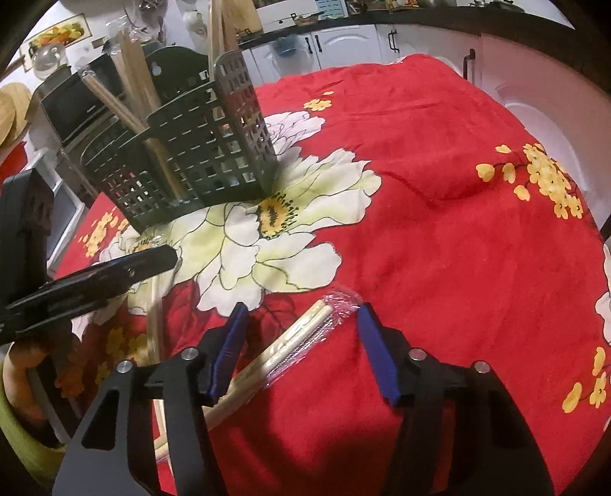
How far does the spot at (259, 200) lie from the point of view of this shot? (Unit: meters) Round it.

around 0.18 meters

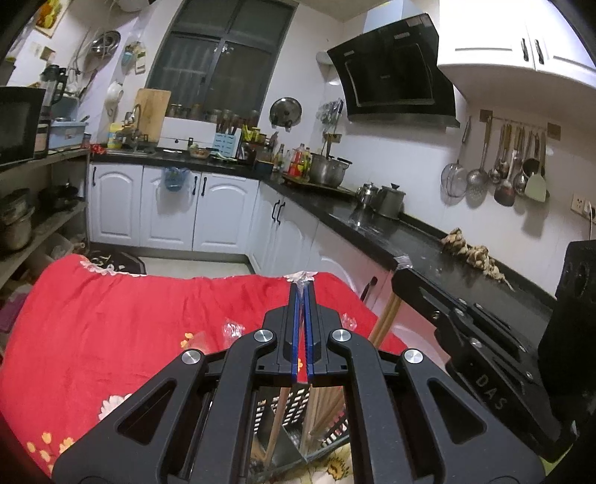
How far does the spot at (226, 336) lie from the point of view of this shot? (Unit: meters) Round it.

around 0.36 meters

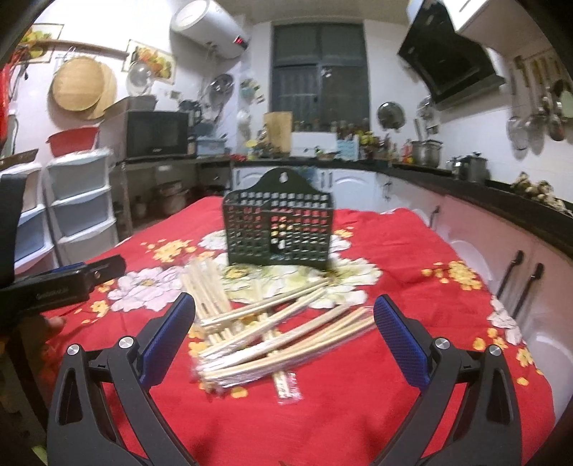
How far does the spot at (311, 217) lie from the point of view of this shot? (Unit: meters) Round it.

around 0.33 meters

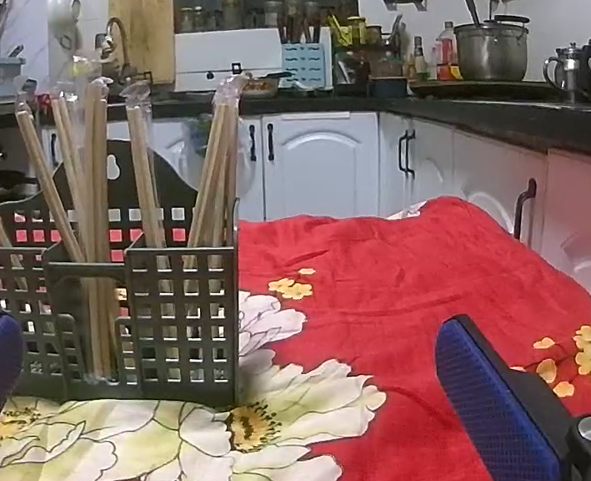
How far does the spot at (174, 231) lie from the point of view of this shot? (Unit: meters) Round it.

around 0.35 meters

